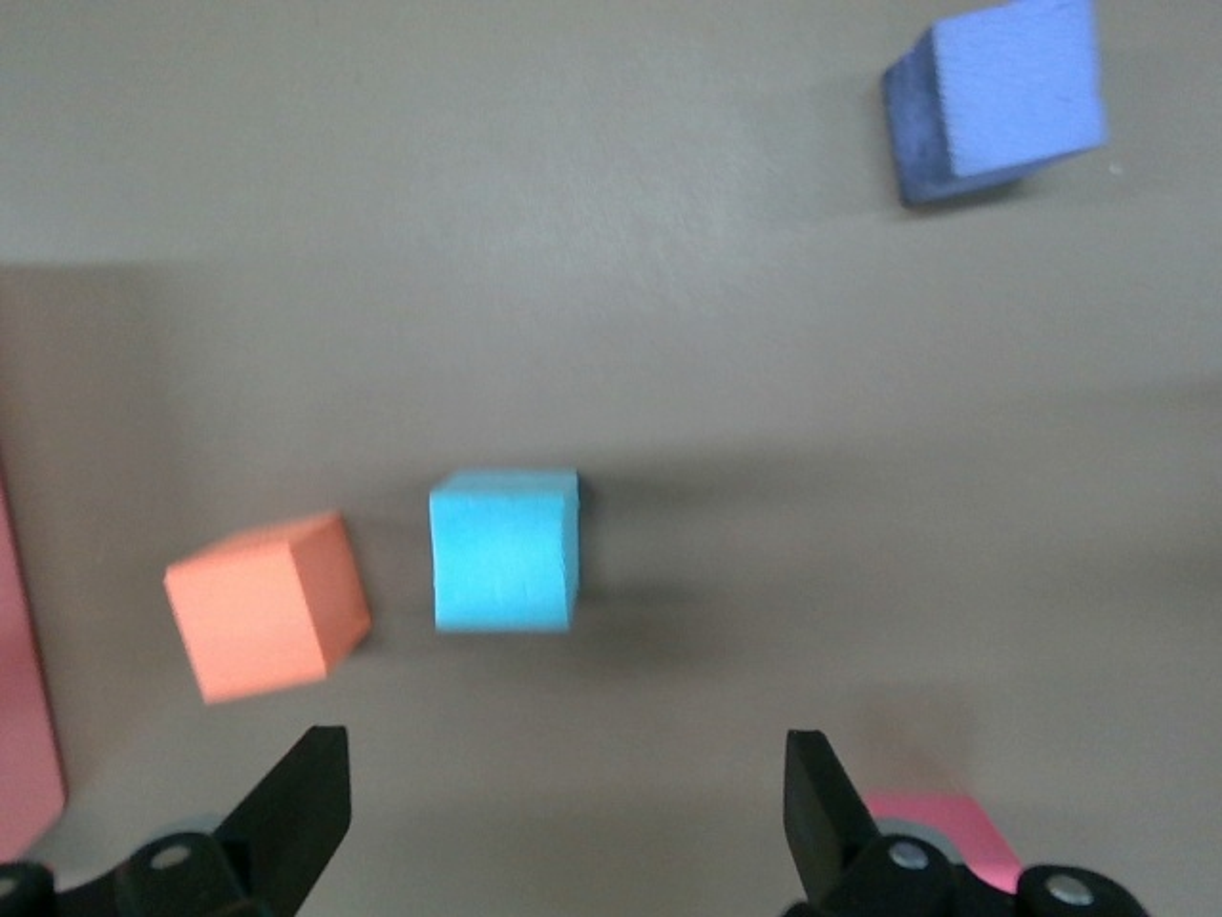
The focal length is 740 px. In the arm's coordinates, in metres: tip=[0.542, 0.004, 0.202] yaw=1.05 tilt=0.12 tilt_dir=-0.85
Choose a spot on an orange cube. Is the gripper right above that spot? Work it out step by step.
Orange cube: at (268, 604)
Where the gripper would land: (612, 505)
Gap right in the image ≈ -0.150 m
Gap up in the image ≈ -0.027 m
Image right, in the arm's axes = (cos(yaw), sin(yaw)) = (cos(1.05), sin(1.05)) = (0.498, 0.867)
Image up, in the arm's axes = (-sin(yaw), cos(yaw)) = (-0.867, 0.498)
Move = gap right × image right + gap up × image up = -0.150 × (0.498, 0.867) + (-0.027) × (-0.867, 0.498) = (-0.051, -0.143) m
New position = tip + move = (0.542, 0.004) + (-0.051, -0.143) = (0.491, -0.139) m
Distance to move = √((-0.051)² + (-0.143)²) = 0.152 m
Lined up (within 0.02 m)? 0.152 ≥ 0.02, so no
